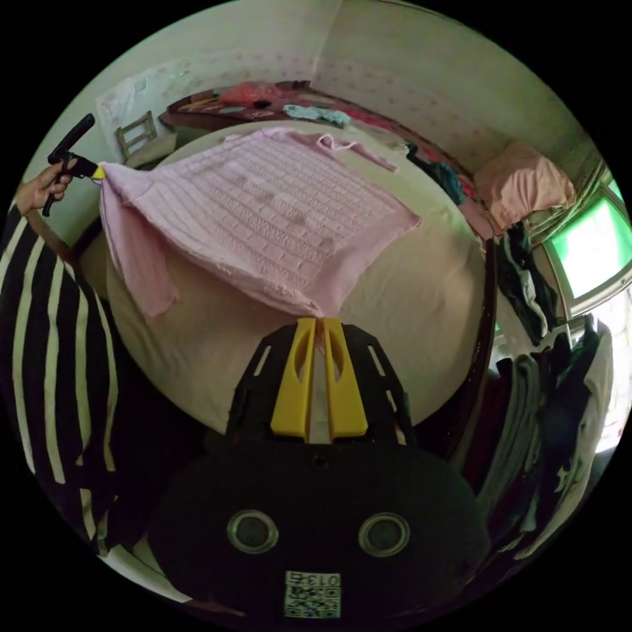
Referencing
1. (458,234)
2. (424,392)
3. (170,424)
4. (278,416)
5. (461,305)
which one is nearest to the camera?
(278,416)

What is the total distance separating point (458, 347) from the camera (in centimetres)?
30.2

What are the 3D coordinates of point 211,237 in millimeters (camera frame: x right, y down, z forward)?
(-171, -134, 253)

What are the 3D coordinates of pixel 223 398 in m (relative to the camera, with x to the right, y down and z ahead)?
(-0.117, 0.098, 0.203)

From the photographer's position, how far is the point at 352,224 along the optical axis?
1.038 feet

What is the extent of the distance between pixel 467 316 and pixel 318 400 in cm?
36.8

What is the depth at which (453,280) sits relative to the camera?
351mm

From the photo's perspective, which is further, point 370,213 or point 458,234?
point 458,234

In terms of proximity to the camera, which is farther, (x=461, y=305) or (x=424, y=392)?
(x=461, y=305)

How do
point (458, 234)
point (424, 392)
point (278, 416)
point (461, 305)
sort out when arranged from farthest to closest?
1. point (458, 234)
2. point (461, 305)
3. point (424, 392)
4. point (278, 416)

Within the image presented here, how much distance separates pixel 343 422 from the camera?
61 millimetres

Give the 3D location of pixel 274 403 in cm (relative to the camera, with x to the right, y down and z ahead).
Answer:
(-1.7, 3.2, 6.7)

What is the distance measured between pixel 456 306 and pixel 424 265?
0.11 m

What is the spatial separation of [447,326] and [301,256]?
303 millimetres

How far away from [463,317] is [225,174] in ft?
1.97

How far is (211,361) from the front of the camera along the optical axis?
211 millimetres

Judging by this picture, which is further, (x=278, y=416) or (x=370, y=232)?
(x=370, y=232)

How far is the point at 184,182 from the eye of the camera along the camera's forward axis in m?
0.27

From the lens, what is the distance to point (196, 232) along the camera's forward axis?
0.25 meters

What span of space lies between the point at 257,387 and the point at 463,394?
14.83 inches

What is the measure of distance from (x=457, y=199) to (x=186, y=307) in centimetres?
100.3

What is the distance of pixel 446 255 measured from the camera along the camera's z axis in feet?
1.22

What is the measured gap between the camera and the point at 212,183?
0.28 metres
